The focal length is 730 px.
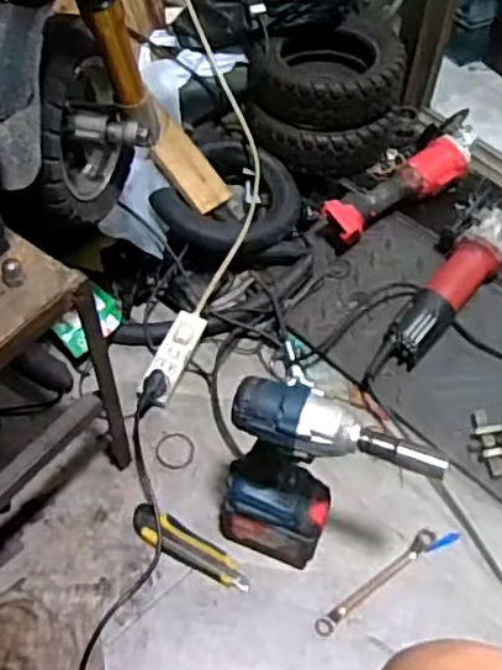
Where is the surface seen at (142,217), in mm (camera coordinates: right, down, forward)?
(-173, -188, 1134)

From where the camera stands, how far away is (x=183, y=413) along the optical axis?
40.94 inches

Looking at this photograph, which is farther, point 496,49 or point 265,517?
point 496,49

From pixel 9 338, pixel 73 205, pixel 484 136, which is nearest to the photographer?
pixel 9 338

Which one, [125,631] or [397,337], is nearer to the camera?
[125,631]

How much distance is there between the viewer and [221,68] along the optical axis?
4.016 ft

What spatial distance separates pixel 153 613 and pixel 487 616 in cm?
38.6

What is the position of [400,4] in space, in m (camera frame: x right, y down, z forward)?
(0.259, -0.579, 1.243)

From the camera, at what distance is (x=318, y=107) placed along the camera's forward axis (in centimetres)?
114.5

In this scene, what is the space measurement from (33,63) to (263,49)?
2.029 feet

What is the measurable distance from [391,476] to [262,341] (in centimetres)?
26.6

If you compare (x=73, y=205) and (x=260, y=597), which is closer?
(x=73, y=205)

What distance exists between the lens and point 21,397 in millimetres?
1027

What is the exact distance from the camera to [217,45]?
1220 millimetres

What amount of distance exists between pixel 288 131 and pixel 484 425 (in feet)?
1.807

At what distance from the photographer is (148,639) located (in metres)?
0.865

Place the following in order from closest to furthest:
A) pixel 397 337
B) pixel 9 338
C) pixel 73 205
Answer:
1. pixel 9 338
2. pixel 73 205
3. pixel 397 337

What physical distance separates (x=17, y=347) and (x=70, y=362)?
1.342 feet

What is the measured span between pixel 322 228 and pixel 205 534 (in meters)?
0.520

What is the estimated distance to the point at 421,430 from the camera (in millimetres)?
1040

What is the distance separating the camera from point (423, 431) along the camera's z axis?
3.389ft

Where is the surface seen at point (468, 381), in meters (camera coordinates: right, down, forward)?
(0.295, 0.059, 1.041)

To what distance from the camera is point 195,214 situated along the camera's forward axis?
3.740ft
